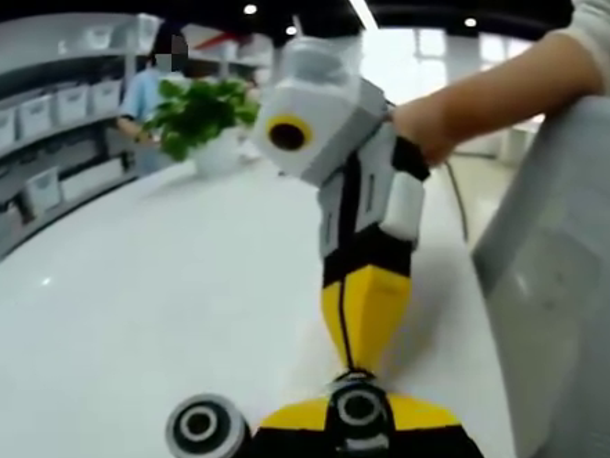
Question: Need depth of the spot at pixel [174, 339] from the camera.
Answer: Around 196mm

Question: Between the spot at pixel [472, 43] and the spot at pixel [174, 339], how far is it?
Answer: Around 5241mm

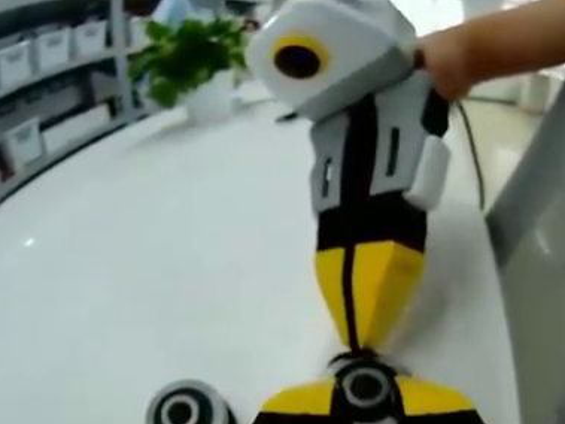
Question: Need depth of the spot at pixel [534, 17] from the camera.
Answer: Around 143mm

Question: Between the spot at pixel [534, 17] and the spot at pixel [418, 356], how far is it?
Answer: Around 247mm

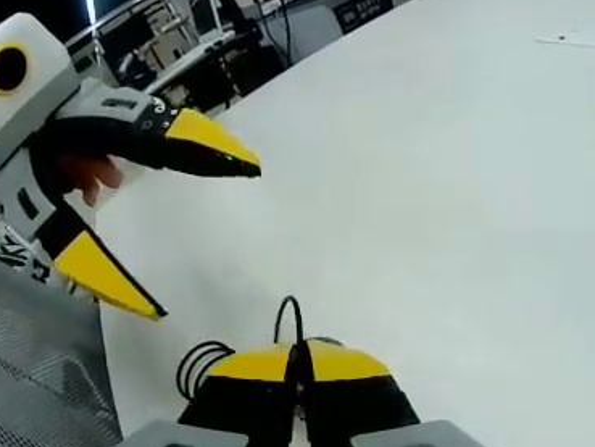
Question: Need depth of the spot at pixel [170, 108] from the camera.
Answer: Around 155mm

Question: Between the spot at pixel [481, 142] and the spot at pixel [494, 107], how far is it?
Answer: Around 58mm

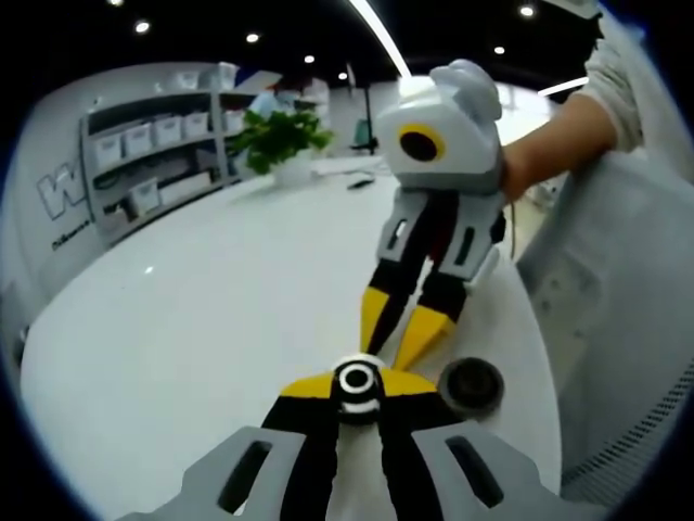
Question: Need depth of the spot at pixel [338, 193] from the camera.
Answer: Around 590mm

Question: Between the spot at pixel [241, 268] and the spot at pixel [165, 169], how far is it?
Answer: Around 2642mm

